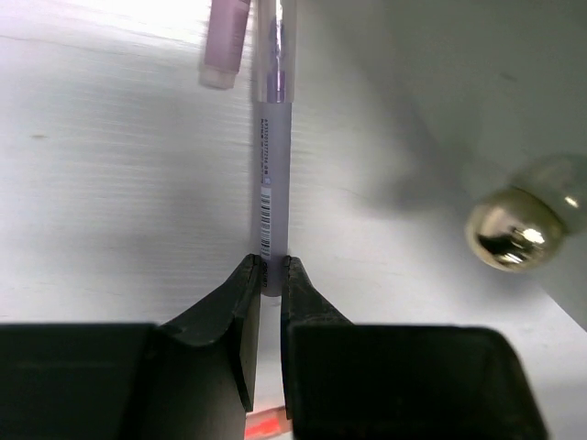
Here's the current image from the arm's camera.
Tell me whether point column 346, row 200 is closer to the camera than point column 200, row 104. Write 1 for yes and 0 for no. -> 0
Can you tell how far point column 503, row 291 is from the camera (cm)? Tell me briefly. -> That's 19.6 cm.
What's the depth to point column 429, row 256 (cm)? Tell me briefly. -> About 17.4 cm.
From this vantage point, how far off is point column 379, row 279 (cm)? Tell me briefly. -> Somewhere near 17.4 cm.
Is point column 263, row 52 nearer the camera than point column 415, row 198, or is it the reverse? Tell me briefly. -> point column 263, row 52
